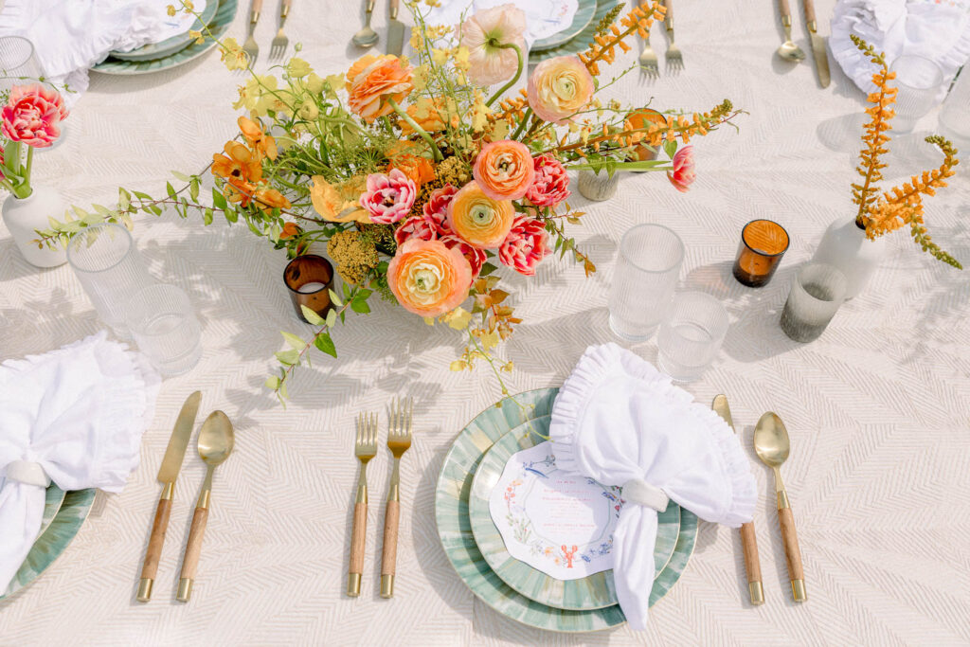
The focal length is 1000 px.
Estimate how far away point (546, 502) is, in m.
1.037
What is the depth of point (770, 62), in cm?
146.1
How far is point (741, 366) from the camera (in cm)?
114.8
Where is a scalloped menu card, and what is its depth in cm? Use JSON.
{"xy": [555, 516], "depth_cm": 102.8}
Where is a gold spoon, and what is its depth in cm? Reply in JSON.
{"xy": [774, 459], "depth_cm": 107.3}
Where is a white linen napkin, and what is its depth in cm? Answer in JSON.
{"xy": [646, 458], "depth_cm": 102.1}
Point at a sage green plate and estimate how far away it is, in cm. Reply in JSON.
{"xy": [466, 538], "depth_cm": 101.4}
